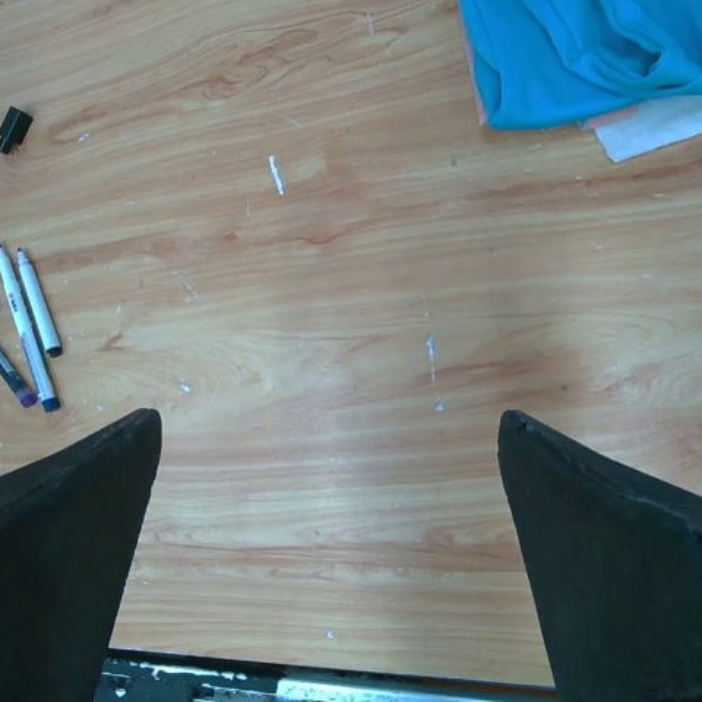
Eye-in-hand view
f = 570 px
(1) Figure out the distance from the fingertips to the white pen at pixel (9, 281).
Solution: Estimated at 35 cm.
